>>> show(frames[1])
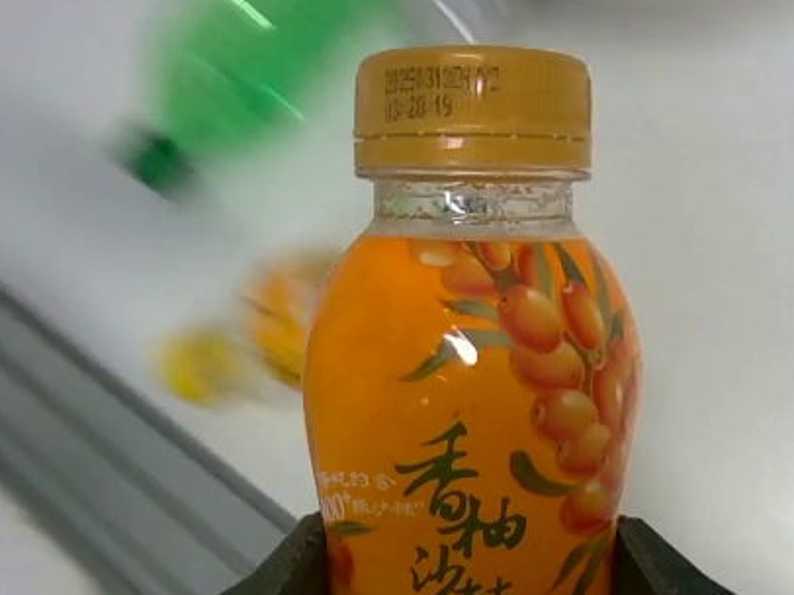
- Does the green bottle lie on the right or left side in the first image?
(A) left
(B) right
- A
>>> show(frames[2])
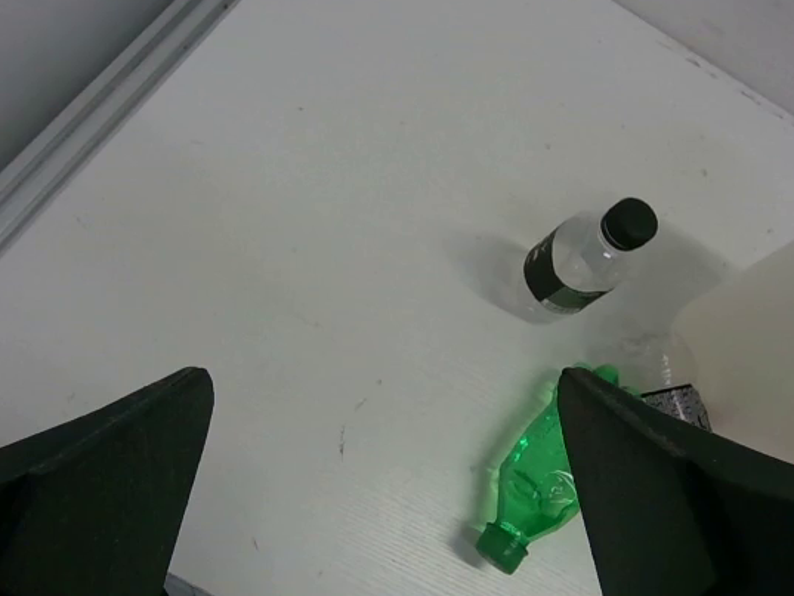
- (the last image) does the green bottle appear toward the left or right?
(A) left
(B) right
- B
